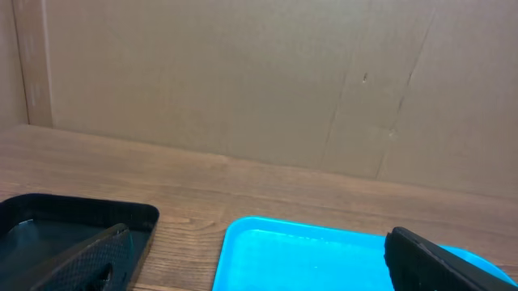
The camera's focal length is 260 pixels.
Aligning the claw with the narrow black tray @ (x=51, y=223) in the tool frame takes 27.7 centimetres to the left and 17.2 centimetres down.
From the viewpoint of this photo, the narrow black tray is 34.5 centimetres away.
